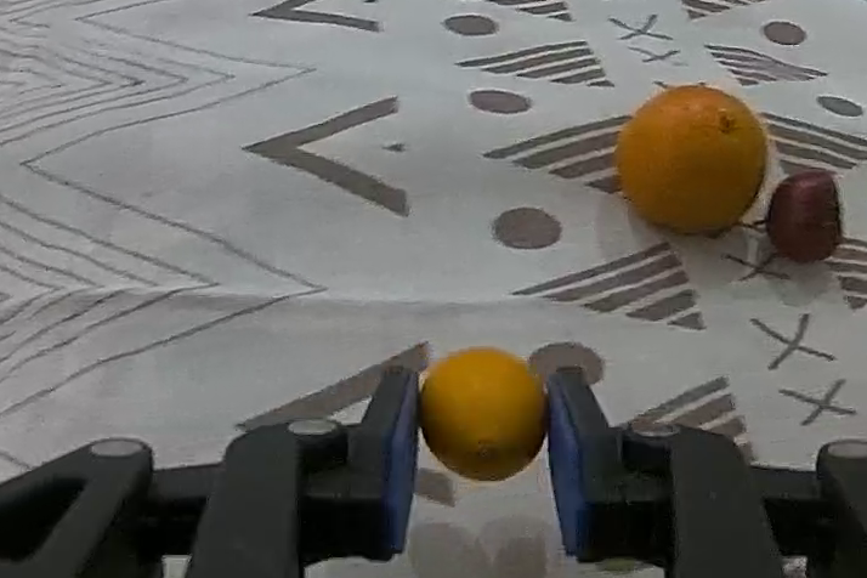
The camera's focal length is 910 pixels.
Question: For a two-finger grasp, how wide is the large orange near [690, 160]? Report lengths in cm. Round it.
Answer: 4 centimeters

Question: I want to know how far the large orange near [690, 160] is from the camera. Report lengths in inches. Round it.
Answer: 9 inches

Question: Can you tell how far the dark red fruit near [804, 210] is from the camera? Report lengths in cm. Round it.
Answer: 23 centimeters

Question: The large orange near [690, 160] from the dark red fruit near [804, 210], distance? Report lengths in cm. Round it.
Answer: 4 centimeters

